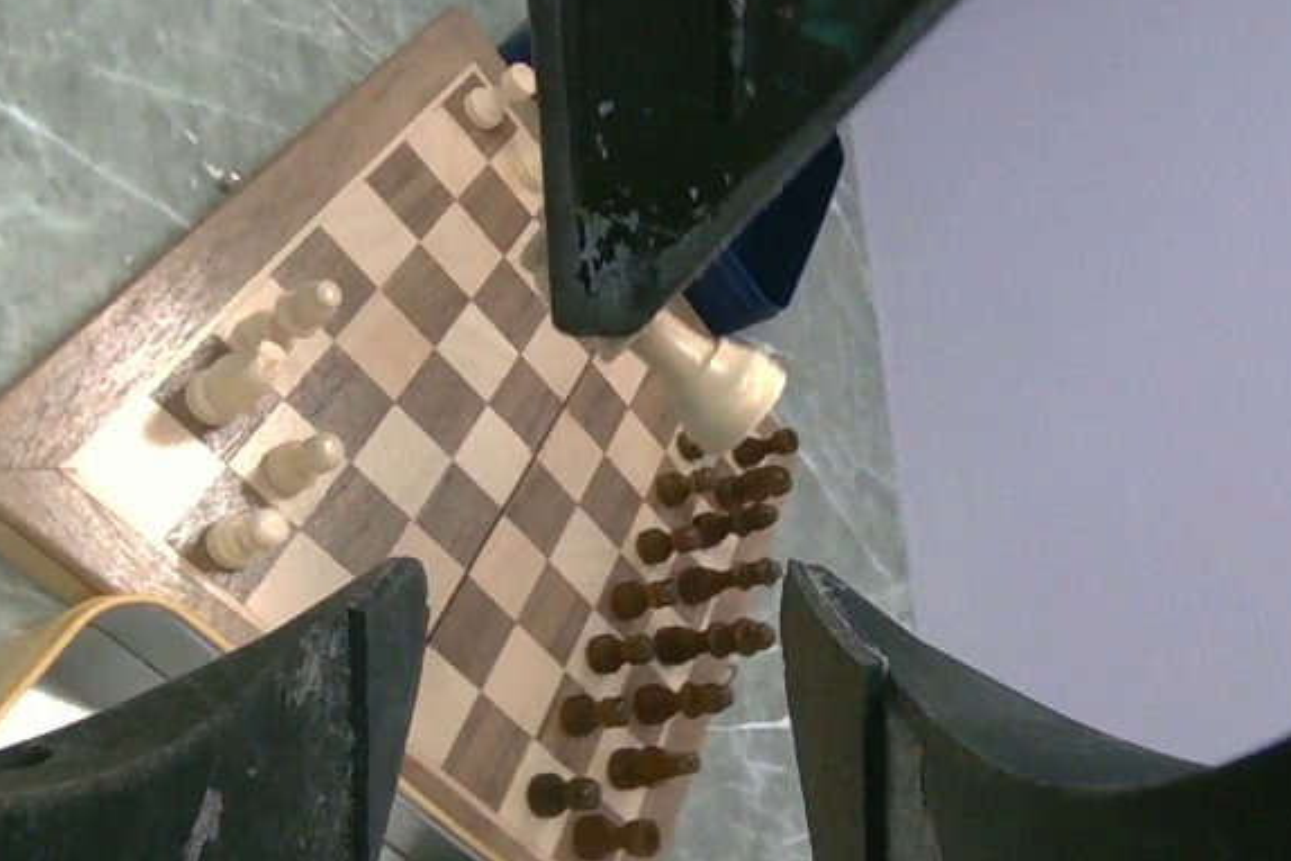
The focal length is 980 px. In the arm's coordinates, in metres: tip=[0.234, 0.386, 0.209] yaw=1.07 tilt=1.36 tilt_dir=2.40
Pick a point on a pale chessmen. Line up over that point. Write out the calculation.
Pale chessmen: pixel (300, 461)
Where the gripper would land: (92, 705)
Error right in the picture ≈ 0.032 m
Error up in the picture ≈ 0.072 m
Picture right, in the arm's axes = (cos(yaw), sin(yaw)) = (cos(1.07), sin(1.07)) = (0.480, 0.877)
Picture up, in the arm's axes = (-sin(yaw), cos(yaw)) = (-0.877, 0.480)
Move = error right × picture right + error up × picture up = 0.032 × (0.480, 0.877) + 0.072 × (-0.877, 0.480) = (-0.048, 0.063) m
New position = tip + move = (0.234, 0.386) + (-0.048, 0.063) = (0.186, 0.449) m
Distance to move = √((-0.048)² + 0.063²) = 0.079 m
Lined up already (within 0.02 m)? 0.079 ≥ 0.02, so no
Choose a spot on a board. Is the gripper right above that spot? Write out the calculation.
Board: pixel (504, 432)
Where the gripper would land: (92, 705)
Error right in the picture ≈ 0.121 m
Error up in the picture ≈ 0.114 m
Picture right, in the arm's axes = (cos(yaw), sin(yaw)) = (cos(1.07), sin(1.07)) = (0.480, 0.877)
Picture up, in the arm's axes = (-sin(yaw), cos(yaw)) = (-0.877, 0.480)
Move = error right × picture right + error up × picture up = 0.121 × (0.480, 0.877) + 0.114 × (-0.877, 0.480) = (-0.042, 0.161) m
New position = tip + move = (0.234, 0.386) + (-0.042, 0.161) = (0.192, 0.547) m
Distance to move = √((-0.042)² + 0.161²) = 0.166 m
Lined up (within 0.02 m)? 0.166 ≥ 0.02, so no
